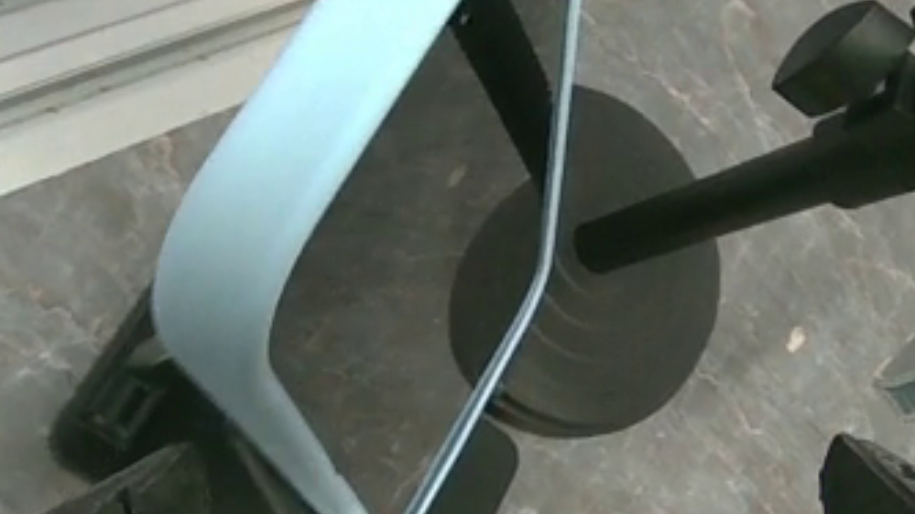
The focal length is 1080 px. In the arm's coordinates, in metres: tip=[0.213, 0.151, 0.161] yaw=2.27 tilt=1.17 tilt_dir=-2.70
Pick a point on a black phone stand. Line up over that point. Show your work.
Black phone stand: at (136, 402)
Spot straight below the gripper: (382, 492)
Gap right in the image ≈ -0.026 m
Gap up in the image ≈ 0.027 m
Image right, in the arm's axes = (cos(yaw), sin(yaw)) = (cos(2.27), sin(2.27)) = (-0.644, 0.765)
Image up, in the arm's axes = (-sin(yaw), cos(yaw)) = (-0.765, -0.644)
Move = gap right · image right + gap up · image up = -0.026 · (-0.644, 0.765) + 0.027 · (-0.765, -0.644) = (-0.004, -0.037) m
New position = tip + move = (0.213, 0.151) + (-0.004, -0.037) = (0.209, 0.114) m
Length of the move = √((-0.004)² + (-0.037)²) = 0.037 m
Lined up before moving (within 0.02 m)? 0.037 ≥ 0.02, so no
